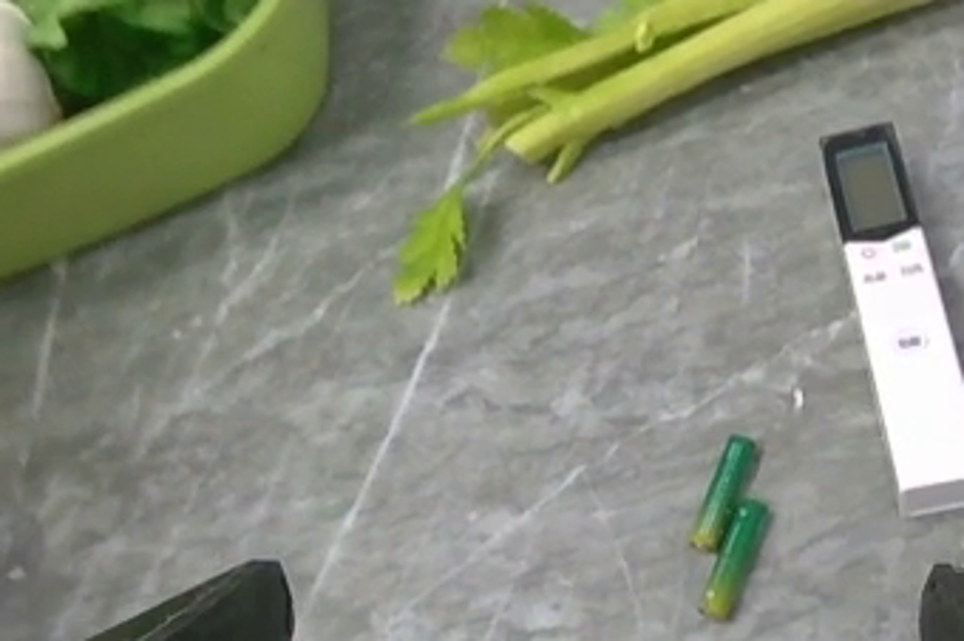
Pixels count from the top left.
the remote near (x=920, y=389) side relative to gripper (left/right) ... right
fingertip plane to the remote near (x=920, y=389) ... 6.9 in
